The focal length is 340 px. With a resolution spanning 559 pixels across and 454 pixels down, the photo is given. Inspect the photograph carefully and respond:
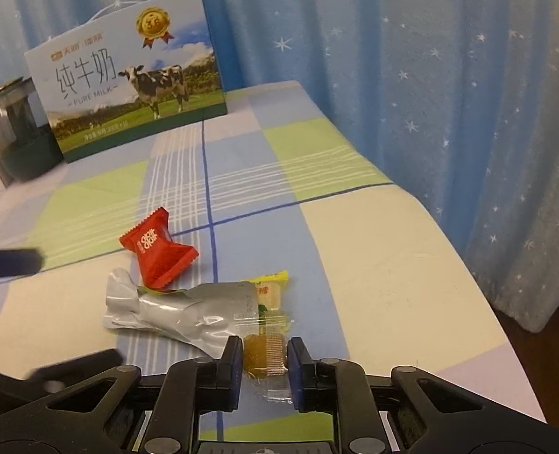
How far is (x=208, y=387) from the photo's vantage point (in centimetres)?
8.5

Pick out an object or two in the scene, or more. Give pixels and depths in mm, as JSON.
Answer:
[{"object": "dark green jar", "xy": [20, 133], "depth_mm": 451}, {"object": "silver pouch", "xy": [181, 313], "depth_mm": 198}, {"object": "milk gift box", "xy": [130, 79], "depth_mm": 440}, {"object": "yellow-green wrapper", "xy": [272, 287], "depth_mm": 224}, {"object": "red candy", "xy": [158, 251], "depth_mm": 241}]

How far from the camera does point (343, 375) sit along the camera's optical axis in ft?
0.277

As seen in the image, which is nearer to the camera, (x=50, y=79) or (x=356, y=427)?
(x=356, y=427)

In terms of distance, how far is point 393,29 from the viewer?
0.561 metres

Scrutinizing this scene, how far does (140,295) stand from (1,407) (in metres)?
0.128

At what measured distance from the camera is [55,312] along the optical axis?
23.9cm

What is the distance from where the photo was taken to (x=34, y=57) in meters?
0.378

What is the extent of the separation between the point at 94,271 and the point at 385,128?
0.630m

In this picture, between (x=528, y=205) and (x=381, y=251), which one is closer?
(x=381, y=251)

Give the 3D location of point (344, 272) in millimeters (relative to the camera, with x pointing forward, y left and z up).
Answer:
(234, -44, -30)

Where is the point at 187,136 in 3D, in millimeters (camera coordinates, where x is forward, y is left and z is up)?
(461, 125, 126)

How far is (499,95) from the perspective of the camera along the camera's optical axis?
0.641m

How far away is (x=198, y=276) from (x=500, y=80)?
758mm

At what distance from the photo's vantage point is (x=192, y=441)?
5.6cm

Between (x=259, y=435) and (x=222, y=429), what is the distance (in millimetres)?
20

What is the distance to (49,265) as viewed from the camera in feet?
0.942

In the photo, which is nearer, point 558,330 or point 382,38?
point 382,38
